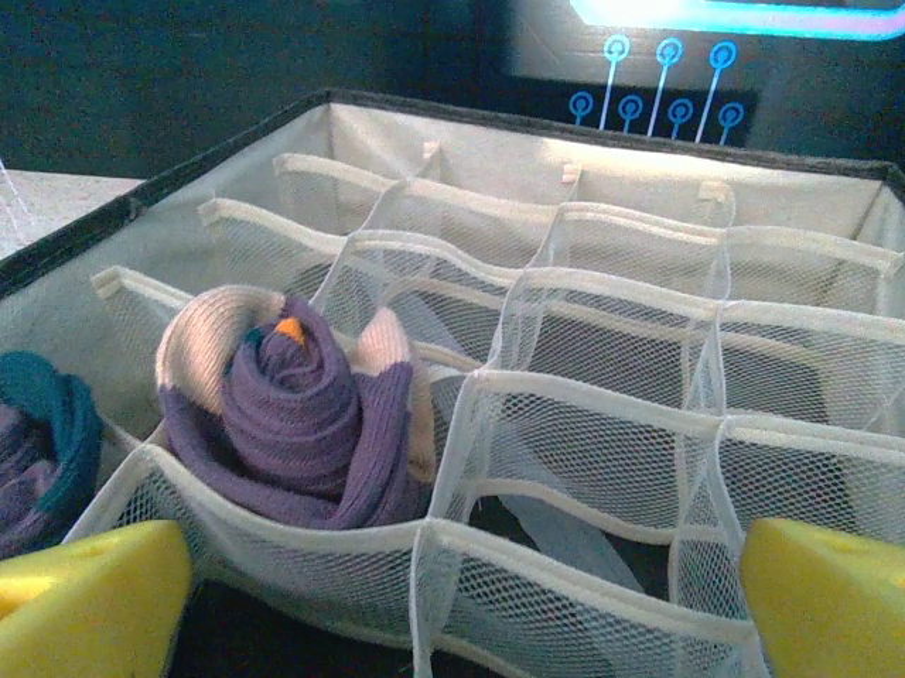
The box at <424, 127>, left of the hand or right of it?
left
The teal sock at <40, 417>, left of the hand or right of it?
left
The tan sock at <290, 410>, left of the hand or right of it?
left
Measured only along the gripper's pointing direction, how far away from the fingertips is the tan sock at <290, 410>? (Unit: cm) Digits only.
5.1
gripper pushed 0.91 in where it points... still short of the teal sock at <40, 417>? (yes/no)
yes
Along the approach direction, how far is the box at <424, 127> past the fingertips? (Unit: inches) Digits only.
10.4
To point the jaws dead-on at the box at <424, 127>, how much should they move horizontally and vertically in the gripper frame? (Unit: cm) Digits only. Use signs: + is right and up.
-1.9, 4.4
